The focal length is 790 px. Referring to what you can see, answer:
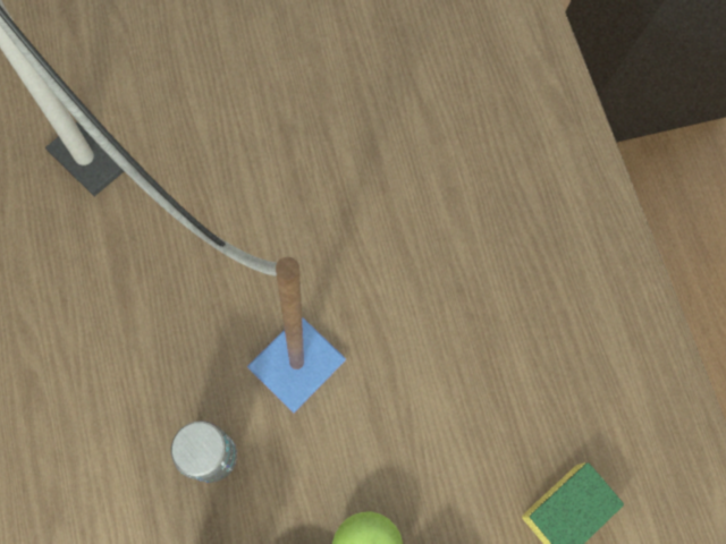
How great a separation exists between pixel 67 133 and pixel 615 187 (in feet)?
2.336

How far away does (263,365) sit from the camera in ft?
3.170

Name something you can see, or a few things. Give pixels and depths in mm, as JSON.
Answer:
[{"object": "jar", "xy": [203, 452], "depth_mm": 826}, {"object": "sponge", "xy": [573, 508], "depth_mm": 914}]

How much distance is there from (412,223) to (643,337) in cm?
33.4

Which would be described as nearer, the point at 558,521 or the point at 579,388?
the point at 558,521

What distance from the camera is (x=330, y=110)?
109.0 centimetres

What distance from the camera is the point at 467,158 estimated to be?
1.082 metres

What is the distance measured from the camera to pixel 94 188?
102.0 centimetres

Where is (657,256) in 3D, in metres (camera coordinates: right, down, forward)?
(0.394, -0.021, 1.056)

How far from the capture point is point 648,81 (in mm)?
1629

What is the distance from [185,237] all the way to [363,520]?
1.379 ft

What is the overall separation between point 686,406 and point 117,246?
0.752m

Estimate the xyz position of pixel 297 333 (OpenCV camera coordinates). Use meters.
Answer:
(-0.064, 0.061, 0.782)

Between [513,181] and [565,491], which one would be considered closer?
[565,491]

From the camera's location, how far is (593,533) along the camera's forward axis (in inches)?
35.73

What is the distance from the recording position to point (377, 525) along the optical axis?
87.1 cm

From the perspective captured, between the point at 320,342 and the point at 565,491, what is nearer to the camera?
the point at 565,491

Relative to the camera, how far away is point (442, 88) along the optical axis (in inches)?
43.74
